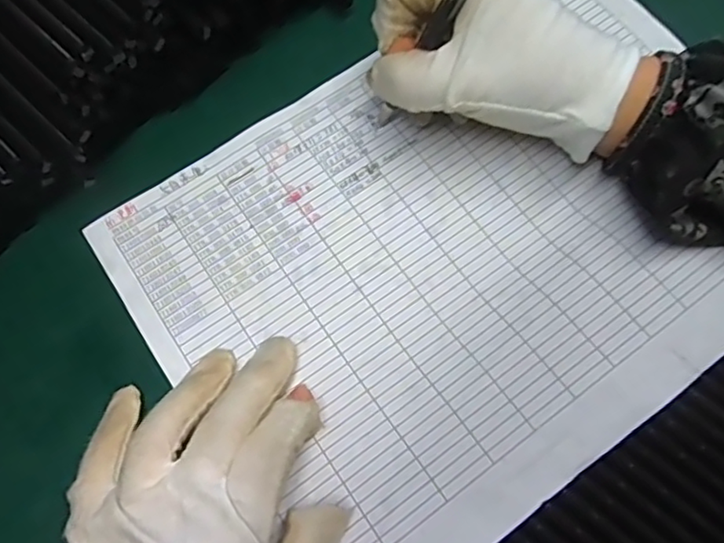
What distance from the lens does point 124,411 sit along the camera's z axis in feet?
0.822

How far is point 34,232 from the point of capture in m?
0.286

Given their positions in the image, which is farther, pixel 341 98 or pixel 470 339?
pixel 341 98

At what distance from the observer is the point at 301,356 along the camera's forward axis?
10.44 inches

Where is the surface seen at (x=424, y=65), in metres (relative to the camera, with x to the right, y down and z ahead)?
(0.025, -0.084, 0.248)

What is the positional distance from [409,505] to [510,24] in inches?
7.38

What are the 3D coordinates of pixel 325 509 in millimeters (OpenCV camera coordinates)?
(-13, 85, 229)

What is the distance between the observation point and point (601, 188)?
11.22 inches

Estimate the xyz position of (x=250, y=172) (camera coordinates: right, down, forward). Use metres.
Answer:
(-0.053, -0.047, 0.292)

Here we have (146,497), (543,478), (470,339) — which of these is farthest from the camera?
(470,339)

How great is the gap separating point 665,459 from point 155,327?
0.699 feet

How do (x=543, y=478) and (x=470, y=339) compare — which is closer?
(x=543, y=478)

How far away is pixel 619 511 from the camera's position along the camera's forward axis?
240 millimetres

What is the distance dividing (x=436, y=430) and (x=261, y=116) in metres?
0.170

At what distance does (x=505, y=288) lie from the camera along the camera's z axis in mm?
271

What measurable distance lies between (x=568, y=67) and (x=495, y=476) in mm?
158

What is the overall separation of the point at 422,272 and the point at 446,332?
2.9 centimetres

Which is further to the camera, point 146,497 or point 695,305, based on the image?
point 695,305

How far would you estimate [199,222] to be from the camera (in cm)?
28.4

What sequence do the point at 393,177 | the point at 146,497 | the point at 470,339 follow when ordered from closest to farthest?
the point at 146,497 → the point at 470,339 → the point at 393,177

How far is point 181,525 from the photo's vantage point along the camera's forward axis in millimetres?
206

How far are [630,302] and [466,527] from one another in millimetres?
112

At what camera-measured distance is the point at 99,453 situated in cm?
23.8
